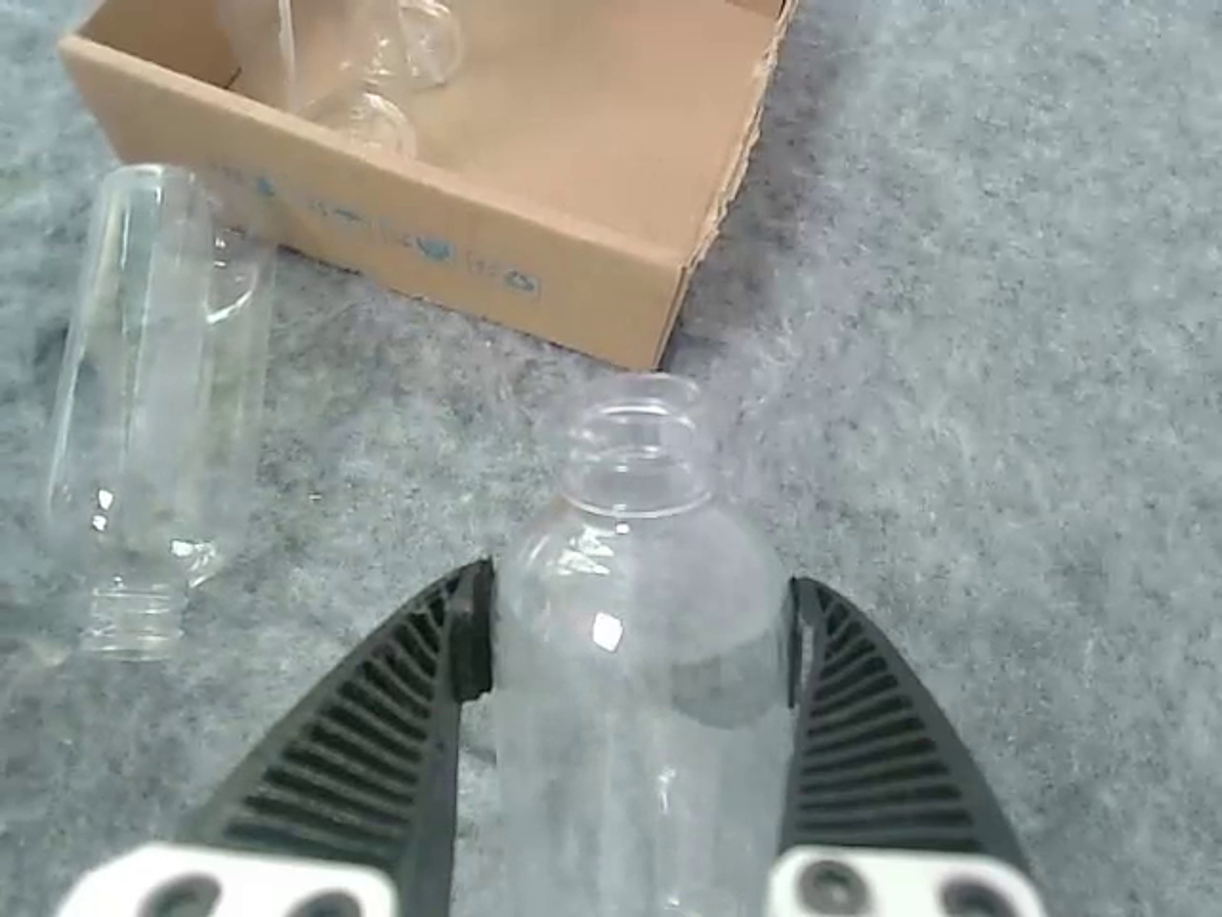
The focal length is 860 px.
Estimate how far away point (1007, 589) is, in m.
0.23
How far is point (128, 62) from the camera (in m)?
0.20
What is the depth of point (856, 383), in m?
0.25
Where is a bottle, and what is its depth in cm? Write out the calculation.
Pixel: (642, 648)
Opposite edges: (495, 645), (787, 645)
Size in the image = 787 − 495 = 292 px
Actual size ≈ 4.5 cm
Distance = focal length × actual size ÷ size in the image = 860 × 4.5 ÷ 292 = 13.3 cm
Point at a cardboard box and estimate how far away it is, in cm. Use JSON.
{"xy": [604, 115], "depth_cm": 28.3}
